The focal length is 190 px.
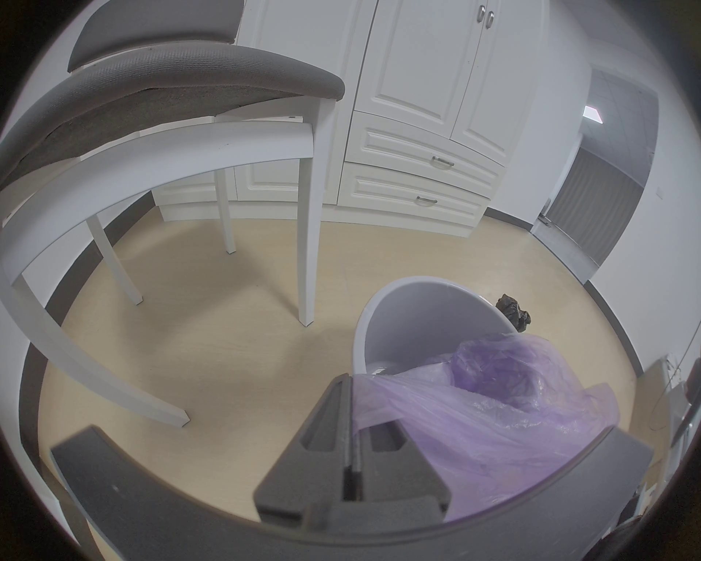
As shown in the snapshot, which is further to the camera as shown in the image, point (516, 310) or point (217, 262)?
point (217, 262)

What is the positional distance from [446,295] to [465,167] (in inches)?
30.13

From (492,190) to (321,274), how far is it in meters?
0.950

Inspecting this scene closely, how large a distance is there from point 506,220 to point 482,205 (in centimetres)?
127.3

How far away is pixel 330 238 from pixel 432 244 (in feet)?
1.576

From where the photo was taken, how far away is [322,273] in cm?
56.8

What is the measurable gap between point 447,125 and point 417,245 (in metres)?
0.514

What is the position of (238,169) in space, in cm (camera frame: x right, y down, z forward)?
(-40.5, -40.6, 56.6)

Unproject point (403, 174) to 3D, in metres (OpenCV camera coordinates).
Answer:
(0.215, -0.428, 0.682)

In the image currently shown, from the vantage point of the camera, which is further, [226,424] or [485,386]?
[226,424]

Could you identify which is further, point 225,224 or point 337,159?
point 337,159

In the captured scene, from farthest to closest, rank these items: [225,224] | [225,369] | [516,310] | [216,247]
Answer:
1. [216,247]
2. [225,224]
3. [516,310]
4. [225,369]

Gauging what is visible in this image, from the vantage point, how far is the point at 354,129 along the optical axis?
538 mm

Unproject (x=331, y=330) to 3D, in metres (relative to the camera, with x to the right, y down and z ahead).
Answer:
(-0.044, 0.115, 0.430)

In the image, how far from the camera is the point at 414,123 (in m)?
0.539

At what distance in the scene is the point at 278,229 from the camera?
695 millimetres

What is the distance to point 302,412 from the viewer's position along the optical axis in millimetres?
294

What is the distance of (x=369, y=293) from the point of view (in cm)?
54.3

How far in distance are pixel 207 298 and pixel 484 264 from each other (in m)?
1.120

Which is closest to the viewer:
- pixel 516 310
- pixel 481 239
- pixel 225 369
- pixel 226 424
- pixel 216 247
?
pixel 226 424

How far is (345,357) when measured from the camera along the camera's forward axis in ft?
1.271

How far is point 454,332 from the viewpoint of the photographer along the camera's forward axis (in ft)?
0.876

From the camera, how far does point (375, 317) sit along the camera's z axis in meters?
0.202
